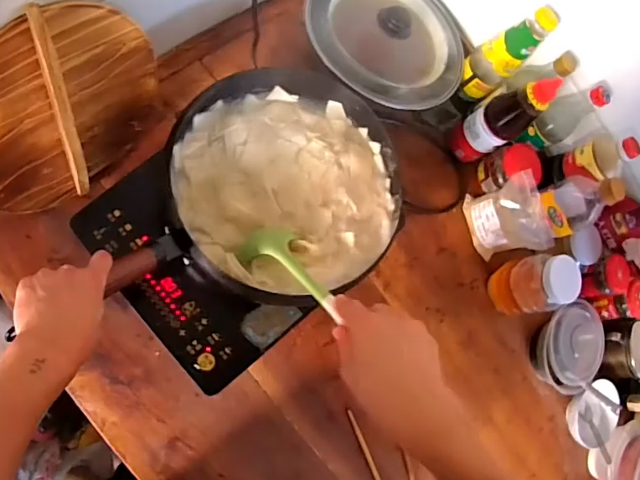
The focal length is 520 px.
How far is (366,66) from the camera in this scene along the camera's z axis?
0.73 m

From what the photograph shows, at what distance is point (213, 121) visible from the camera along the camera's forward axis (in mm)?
650

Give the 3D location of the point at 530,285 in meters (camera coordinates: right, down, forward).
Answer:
(0.323, 0.067, 0.740)

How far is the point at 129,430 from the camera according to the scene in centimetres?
61.9

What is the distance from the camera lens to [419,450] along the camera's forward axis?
35.2cm

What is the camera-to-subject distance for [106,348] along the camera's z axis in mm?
638

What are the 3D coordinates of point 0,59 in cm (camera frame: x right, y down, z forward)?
(-31.4, -18.8, 42.4)

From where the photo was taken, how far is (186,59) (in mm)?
734

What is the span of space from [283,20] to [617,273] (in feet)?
2.29

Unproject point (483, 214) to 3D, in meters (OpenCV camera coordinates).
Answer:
(0.262, -0.041, 0.794)

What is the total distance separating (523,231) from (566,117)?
193 mm

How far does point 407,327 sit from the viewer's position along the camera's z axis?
39.5cm

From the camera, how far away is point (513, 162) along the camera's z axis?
744 millimetres

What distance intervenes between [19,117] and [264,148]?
1.016 ft

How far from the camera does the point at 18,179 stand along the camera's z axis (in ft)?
1.78

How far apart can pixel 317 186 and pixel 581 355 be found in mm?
552
